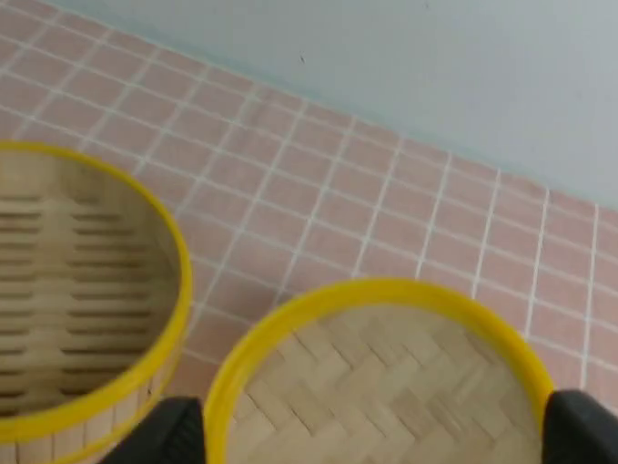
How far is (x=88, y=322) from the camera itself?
54.1 centimetres

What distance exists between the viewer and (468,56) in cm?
70.0

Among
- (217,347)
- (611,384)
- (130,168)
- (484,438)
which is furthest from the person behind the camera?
(130,168)

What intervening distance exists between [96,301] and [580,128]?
436mm

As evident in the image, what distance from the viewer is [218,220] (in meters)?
0.66

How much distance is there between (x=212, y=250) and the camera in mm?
639

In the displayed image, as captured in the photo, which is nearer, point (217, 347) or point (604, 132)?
point (217, 347)

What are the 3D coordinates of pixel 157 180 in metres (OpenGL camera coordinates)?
(-0.123, 0.041, -0.677)

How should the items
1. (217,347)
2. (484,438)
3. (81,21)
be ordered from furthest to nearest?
(81,21) > (217,347) > (484,438)

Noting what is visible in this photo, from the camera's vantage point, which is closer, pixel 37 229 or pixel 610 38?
pixel 37 229

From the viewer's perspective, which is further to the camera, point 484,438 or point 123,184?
point 123,184

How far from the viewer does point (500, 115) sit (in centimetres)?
73.5

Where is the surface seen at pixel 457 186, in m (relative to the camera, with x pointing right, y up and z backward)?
(0.135, 0.041, -0.745)

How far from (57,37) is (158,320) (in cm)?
34.8

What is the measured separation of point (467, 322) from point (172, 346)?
0.636ft

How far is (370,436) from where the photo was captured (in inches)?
20.93

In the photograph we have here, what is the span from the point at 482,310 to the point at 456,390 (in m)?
0.06

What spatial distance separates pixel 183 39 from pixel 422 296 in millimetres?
365

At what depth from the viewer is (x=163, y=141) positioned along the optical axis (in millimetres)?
708

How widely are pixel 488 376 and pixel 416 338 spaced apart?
0.05 meters

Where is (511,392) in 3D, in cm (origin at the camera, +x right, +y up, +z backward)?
(13.0, -10.3, -52.6)

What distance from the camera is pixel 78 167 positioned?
1.934 ft

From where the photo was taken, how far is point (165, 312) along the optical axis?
1.827ft
